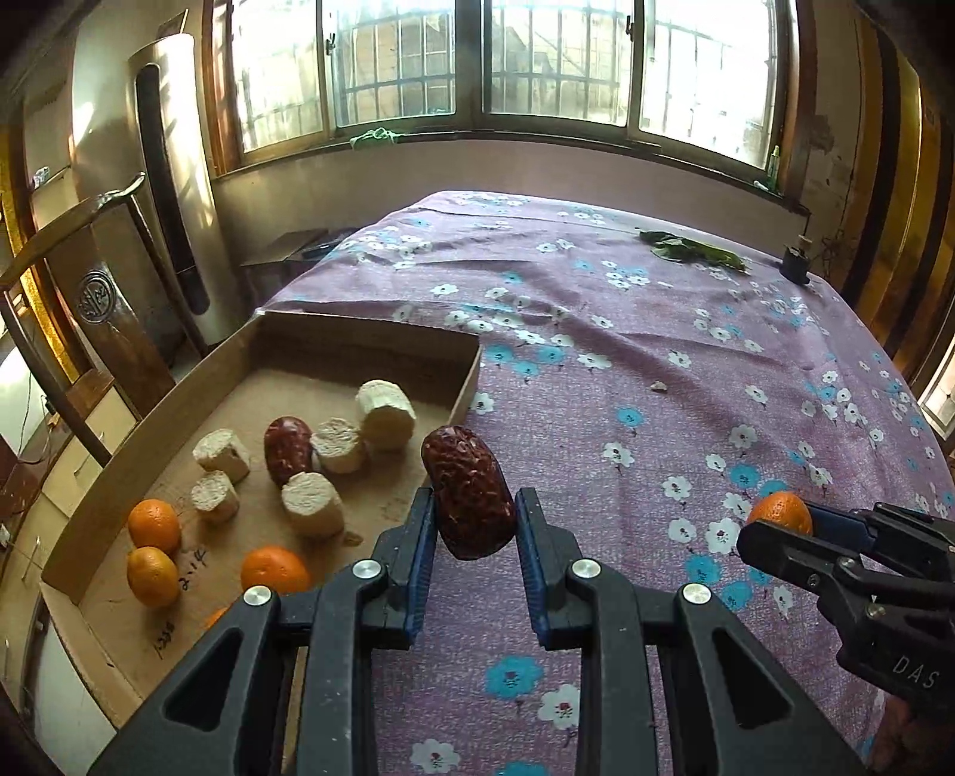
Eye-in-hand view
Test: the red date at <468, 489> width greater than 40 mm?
no

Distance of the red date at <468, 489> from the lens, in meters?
roughly 0.107 m

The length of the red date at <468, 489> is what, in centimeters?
roughly 4.4 cm

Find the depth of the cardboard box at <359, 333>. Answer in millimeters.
roughly 264 mm

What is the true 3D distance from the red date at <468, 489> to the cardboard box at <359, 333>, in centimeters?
roughly 19.6 cm

